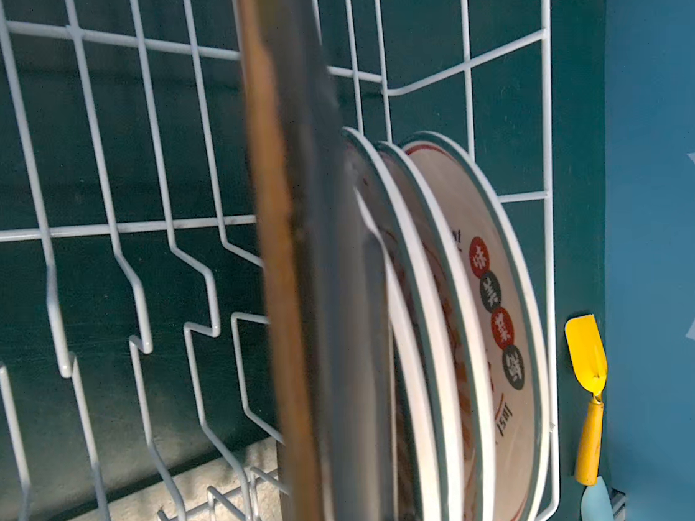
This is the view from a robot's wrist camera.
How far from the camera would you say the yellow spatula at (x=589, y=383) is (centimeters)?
48.3 centimeters
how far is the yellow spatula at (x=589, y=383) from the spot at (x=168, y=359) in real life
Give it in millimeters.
473 millimeters
